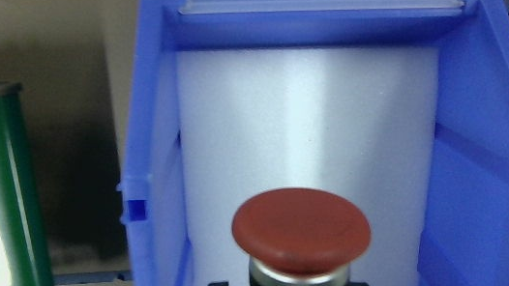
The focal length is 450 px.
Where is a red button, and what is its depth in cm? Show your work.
Location: (301, 230)
Edges: (232, 231), (370, 231)
Apparent span = 370 - 232 = 138 px
Real span ≈ 4.2 cm
Distance from the camera = focal length * real span / apparent span = 450 * 4.2 / 138 = 13.7 cm
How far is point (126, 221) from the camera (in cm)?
20.3
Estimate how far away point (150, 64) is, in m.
0.22
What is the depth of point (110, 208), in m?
0.35
